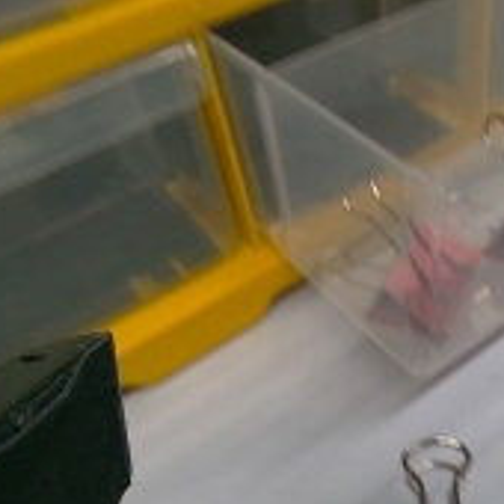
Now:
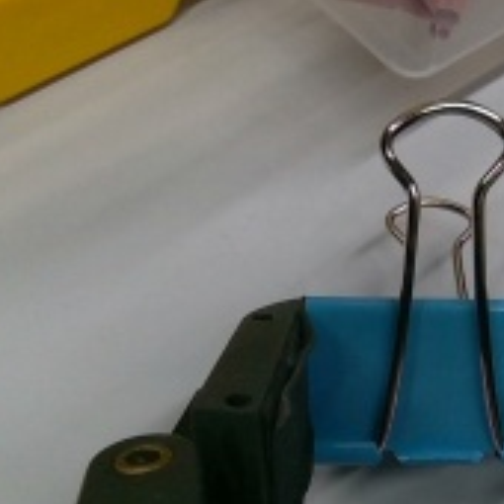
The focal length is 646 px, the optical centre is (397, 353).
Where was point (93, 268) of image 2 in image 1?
[214, 502]
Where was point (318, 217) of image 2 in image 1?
[361, 460]
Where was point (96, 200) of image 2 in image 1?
[214, 453]
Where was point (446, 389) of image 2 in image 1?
out of view
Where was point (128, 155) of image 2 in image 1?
[234, 420]
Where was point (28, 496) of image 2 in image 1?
out of view
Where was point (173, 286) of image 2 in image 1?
out of view
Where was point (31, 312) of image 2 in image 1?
out of view
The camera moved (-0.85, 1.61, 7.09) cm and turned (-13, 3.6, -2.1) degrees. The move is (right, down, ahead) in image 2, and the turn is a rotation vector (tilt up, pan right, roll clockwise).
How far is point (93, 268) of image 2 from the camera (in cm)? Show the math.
Same point in image 1: (214, 502)
Lens distortion: small
Corrected for the turn = (214, 502) rotated by (13, -3.6, 2.1) degrees = (172, 347)
Shift in x = 172 - 93 = 79 px
Pixels from centre = 172 - 397 = -225 px
Depth = (focal length * move right - pixels from centre * move ahead) / shift = (646 * (-0.85) - (-225) * 7.09) / 79 = (-549.1 - (-1595.25)) / 79 = 1046.15 / 79 = 13.2 cm
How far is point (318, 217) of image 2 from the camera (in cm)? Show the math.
Same point in image 1: (361, 460)
Lens distortion: small
Corrected for the turn = (361, 460) rotated by (13, -3.6, 2.1) degrees = (319, 310)
Shift in y = 310 - 217 = 93 px
Pixels from centre = 310 - 353 = -43 px
Depth = (focal length * move down - pixels from centre * move ahead) / shift = (646 * 1.61 - (-43) * 7.09) / 93 = (1040.06 - (-304.87)) / 93 = 1344.93 / 93 = 14.5 cm
